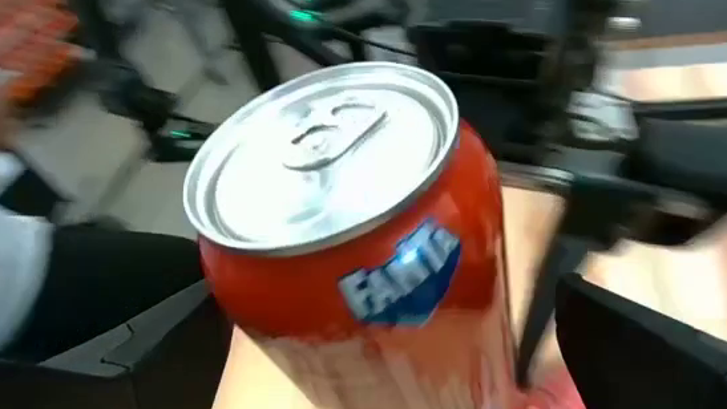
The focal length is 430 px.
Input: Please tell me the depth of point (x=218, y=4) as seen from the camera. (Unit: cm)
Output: 49.4
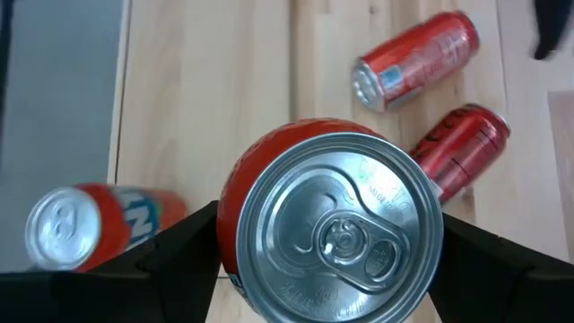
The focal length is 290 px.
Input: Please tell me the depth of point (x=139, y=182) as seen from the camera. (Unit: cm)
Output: 33.7
